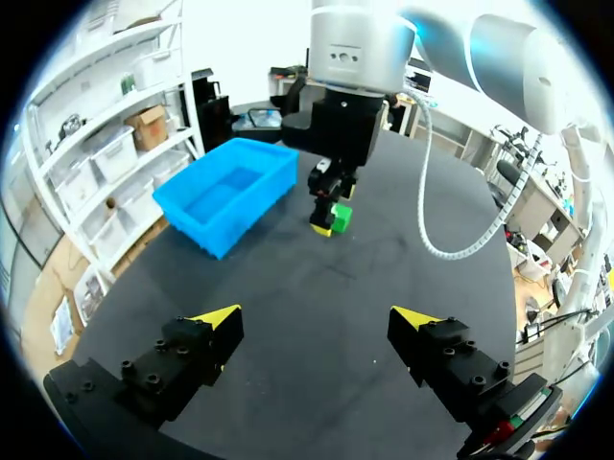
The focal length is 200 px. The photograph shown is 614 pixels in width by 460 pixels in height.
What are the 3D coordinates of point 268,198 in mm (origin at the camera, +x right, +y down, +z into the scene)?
(-80, -60, 329)

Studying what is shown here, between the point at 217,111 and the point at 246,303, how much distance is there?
5.446ft

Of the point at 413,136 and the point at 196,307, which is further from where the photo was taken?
the point at 413,136

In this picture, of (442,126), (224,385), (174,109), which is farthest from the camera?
(442,126)

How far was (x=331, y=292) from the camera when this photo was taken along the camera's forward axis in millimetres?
252

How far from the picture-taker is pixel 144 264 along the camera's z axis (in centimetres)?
24.6

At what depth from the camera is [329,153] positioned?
7.92 inches

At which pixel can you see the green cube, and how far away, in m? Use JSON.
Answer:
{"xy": [341, 217], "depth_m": 0.304}

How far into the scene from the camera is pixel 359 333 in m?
0.22

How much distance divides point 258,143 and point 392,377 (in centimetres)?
44.8

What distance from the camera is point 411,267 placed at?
28.5 centimetres

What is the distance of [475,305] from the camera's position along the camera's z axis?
0.24m

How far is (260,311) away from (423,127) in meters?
2.87

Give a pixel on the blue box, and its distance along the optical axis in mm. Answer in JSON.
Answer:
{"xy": [231, 192], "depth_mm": 368}

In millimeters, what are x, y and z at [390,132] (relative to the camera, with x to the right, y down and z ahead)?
(297, -403, 688)

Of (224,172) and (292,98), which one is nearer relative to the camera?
(224,172)

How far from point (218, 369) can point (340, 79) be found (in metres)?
0.20

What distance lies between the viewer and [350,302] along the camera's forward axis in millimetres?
245

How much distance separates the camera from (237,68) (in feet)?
4.77
